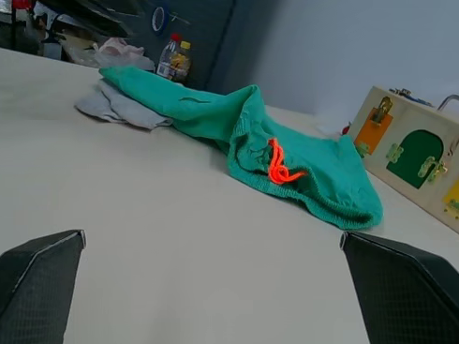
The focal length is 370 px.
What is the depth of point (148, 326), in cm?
20.7
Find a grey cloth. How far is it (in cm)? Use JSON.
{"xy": [106, 103], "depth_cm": 49.1}
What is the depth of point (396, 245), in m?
0.083
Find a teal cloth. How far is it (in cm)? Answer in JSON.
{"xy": [337, 192], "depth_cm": 43.2}
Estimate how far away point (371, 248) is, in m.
0.088
